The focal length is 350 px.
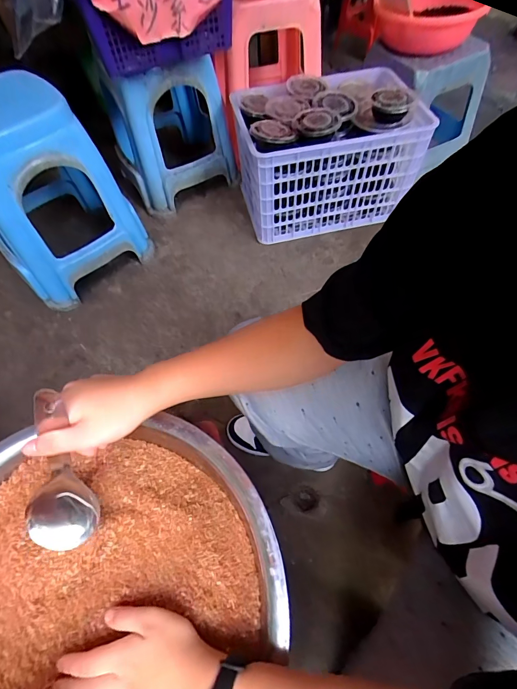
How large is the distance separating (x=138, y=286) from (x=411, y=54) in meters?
1.144

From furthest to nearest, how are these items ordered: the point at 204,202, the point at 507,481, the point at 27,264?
the point at 204,202
the point at 27,264
the point at 507,481

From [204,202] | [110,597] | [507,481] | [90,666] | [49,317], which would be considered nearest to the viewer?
[507,481]

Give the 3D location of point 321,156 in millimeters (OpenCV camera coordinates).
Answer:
(160, -475, 892)

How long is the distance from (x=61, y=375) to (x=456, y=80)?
57.42 inches

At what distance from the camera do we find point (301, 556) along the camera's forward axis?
2.207ft

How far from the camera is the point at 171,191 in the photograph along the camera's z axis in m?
1.177

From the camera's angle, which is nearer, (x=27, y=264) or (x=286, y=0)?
(x=27, y=264)

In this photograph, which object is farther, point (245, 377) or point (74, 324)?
point (74, 324)

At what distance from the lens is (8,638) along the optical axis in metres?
0.351

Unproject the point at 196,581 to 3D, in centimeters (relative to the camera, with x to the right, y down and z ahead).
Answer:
(-6.3, 24.2, 36.2)

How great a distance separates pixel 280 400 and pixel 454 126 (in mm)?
1383

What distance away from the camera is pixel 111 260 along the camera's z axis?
0.992 meters

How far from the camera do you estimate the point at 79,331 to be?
0.964 metres

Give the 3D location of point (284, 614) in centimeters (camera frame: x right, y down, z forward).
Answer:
(2.5, 26.1, 34.2)

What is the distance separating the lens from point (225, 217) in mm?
1147

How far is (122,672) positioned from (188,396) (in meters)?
0.249

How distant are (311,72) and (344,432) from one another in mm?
1120

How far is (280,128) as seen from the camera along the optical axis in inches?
34.20

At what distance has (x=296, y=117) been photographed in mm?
888

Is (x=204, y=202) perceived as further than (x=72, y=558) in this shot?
Yes

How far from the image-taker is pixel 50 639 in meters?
0.362

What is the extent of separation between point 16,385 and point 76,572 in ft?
2.106
